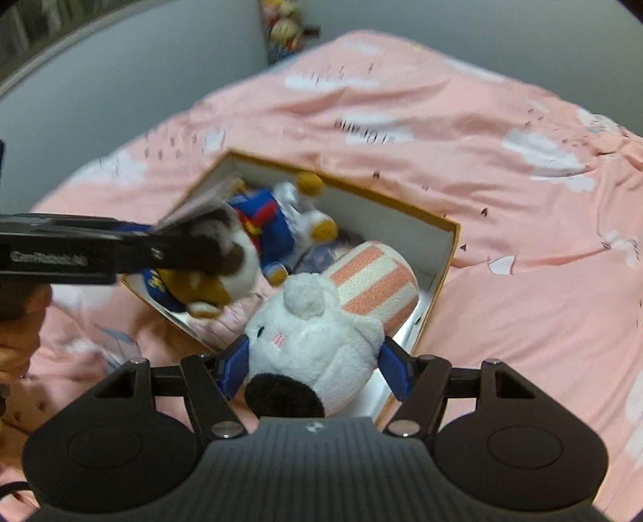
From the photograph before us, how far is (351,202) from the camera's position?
32.3 centimetres

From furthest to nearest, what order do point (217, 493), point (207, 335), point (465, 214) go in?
point (465, 214) > point (207, 335) > point (217, 493)

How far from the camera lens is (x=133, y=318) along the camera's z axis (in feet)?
1.07

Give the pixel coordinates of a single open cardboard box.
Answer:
(446, 257)

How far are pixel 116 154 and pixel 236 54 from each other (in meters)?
1.66

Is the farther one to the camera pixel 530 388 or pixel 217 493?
pixel 530 388

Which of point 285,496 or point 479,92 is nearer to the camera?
point 285,496

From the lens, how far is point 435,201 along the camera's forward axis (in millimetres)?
407

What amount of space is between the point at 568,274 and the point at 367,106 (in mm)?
465

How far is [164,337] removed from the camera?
0.35 meters

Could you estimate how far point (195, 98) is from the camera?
1548 mm

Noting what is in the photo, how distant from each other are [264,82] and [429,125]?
0.43 meters

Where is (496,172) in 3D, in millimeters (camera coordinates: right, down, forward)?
(313, -175, 438)

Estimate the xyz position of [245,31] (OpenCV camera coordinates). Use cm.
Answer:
(-51.2, -166.9, 153.1)

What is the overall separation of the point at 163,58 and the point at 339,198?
1668 millimetres

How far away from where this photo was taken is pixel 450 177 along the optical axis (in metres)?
0.43

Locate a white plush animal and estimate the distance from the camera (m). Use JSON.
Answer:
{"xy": [318, 353], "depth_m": 0.114}

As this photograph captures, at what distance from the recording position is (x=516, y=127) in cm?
48.1

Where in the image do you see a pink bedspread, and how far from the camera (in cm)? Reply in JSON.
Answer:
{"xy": [502, 225], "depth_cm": 37.7}

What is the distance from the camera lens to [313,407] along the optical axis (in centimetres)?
10.9
